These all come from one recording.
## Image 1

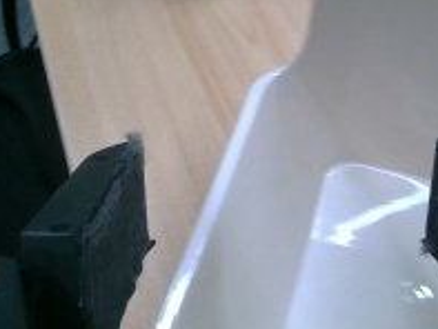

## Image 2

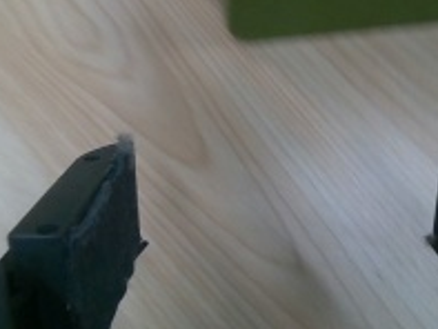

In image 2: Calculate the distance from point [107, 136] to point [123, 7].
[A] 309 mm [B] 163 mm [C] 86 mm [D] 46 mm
D
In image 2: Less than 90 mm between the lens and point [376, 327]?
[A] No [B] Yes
A
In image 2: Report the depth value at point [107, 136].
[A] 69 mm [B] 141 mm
B
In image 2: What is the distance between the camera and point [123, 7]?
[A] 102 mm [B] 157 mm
B
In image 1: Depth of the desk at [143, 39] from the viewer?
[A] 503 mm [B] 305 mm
B
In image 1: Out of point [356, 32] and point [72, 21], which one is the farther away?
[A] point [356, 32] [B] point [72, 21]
B
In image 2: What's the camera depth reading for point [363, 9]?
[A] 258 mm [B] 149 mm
B
